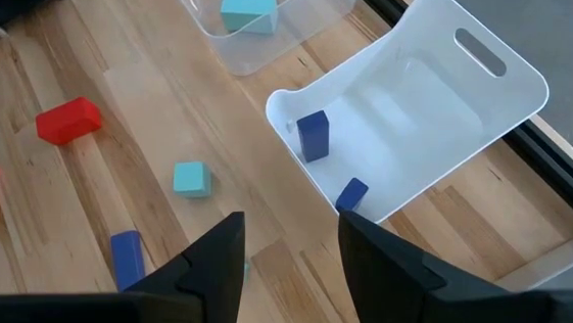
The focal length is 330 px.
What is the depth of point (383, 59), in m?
0.349
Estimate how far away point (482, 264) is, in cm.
29.6
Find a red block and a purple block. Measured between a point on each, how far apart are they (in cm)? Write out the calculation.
Red block: at (73, 120), depth ≈ 37.1 cm
Purple block: at (314, 124), depth ≈ 27.4 cm
Offset in the image plane ≈ 25.8 cm
Depth offset = 37.1 - 27.4 = 9.7 cm
Straight-line distance = √(offset in the image plane² + depth offset²) = √(25.8² + 9.7²) = 27.6 cm
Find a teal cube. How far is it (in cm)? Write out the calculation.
Position in the image: (191, 182)
Edge pixels: (174, 179), (210, 179)
Apparent size = 210 - 174 = 36 px
Actual size ≈ 3.6 cm
Distance = focal length · actual size / apparent size = 330 · 3.6 / 36 = 33.0 cm
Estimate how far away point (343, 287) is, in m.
0.307
